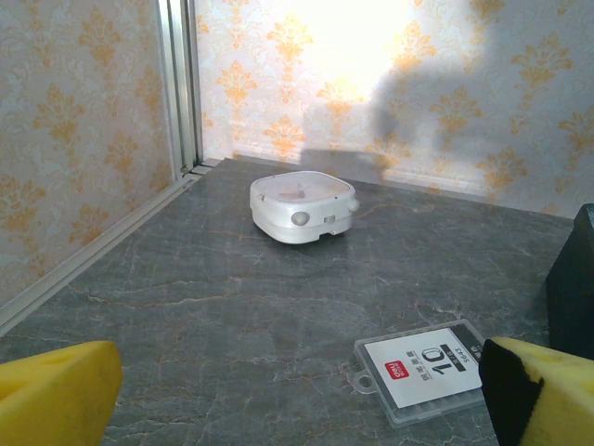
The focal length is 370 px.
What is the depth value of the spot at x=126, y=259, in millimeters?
I'd estimate 314 millimeters.
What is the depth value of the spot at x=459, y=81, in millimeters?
I'd estimate 424 millimeters.
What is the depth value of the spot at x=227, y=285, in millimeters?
I'd estimate 295 millimeters.
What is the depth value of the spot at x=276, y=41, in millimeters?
I'd estimate 460 millimeters.
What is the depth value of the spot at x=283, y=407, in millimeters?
I'd estimate 209 millimeters.
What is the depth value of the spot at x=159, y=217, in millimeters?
I'd estimate 375 millimeters.
